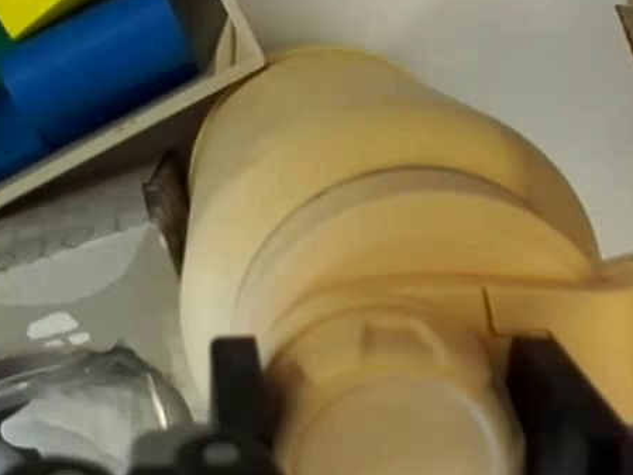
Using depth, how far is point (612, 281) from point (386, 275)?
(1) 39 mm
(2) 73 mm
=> 1
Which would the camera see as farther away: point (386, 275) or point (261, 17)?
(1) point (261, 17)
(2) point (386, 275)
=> 1
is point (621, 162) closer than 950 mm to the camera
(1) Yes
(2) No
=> 1
